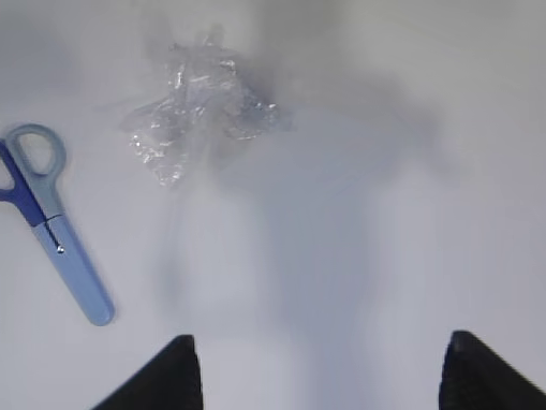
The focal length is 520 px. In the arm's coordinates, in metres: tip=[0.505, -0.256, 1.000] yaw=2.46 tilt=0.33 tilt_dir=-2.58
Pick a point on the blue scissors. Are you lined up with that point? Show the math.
Blue scissors: pixel (33, 193)
Going straight down, the gripper lands at: (276, 240)
Offset right in the image ~ -0.139 m
Offset up in the image ~ 0.030 m
Image right, in the arm's axes = (cos(yaw), sin(yaw)) = (cos(2.46), sin(2.46)) = (-0.777, 0.630)
Image up, in the arm's axes = (-sin(yaw), cos(yaw)) = (-0.630, -0.777)
Move = offset right * image right + offset up * image up = -0.139 * (-0.777, 0.630) + 0.030 * (-0.630, -0.777) = (0.089, -0.111) m
Target = tip + move = (0.505, -0.256) + (0.089, -0.111) = (0.594, -0.367) m
Distance to move = sqrt(0.089**2 + (-0.111)**2) = 0.142 m
Lined up (within 0.02 m)? 0.142 >= 0.02, so no
